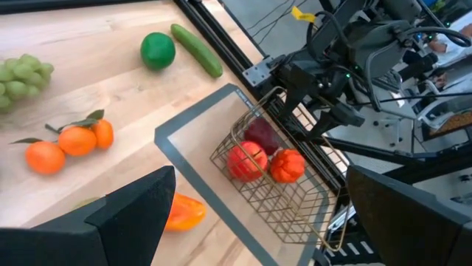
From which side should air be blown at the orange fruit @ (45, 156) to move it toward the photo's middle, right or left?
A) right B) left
B) left
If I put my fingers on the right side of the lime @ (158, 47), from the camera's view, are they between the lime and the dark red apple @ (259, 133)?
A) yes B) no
A) yes
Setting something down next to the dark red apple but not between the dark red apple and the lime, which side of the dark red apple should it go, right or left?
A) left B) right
B) right
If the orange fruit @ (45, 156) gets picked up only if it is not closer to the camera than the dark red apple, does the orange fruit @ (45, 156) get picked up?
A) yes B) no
B) no
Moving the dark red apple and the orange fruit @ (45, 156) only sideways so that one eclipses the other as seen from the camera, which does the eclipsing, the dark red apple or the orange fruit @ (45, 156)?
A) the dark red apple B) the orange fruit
B) the orange fruit
